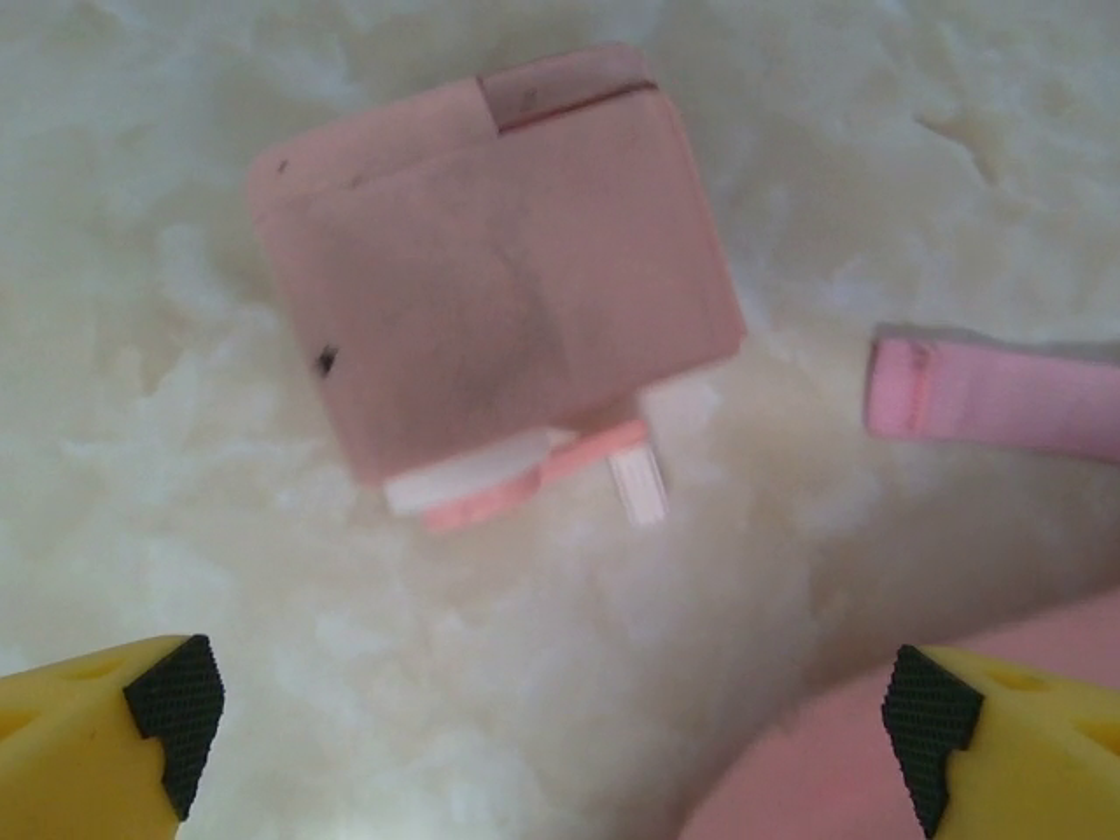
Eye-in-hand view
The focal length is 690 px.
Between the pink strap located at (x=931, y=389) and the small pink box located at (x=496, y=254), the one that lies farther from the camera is the pink strap.
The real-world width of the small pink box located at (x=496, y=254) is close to 7.5 centimetres.
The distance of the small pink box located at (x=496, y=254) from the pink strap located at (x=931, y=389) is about 13.1 centimetres.
